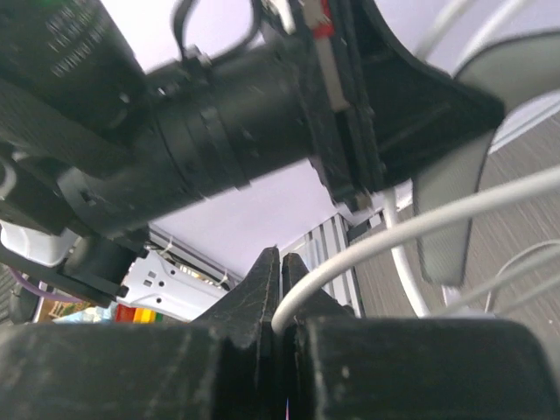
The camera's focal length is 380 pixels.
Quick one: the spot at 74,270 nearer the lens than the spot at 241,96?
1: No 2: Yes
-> 1: No
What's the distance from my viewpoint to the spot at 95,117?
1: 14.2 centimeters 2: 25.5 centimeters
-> 1: 14.2 centimeters
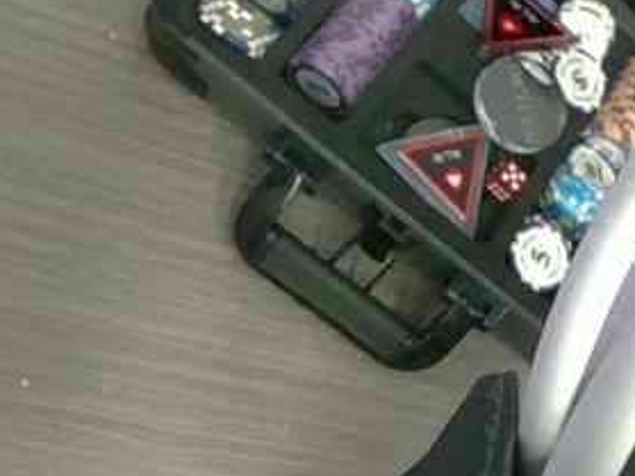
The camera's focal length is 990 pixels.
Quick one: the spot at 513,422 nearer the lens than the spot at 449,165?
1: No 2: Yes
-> 2: Yes
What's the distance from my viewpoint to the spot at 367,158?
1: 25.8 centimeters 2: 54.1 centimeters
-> 2: 54.1 centimeters
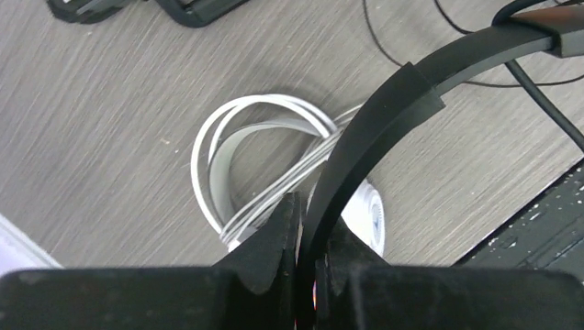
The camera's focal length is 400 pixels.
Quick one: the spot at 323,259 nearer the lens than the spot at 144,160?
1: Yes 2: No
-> 1: Yes
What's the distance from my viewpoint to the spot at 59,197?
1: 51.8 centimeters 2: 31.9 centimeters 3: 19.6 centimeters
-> 1: 51.8 centimeters
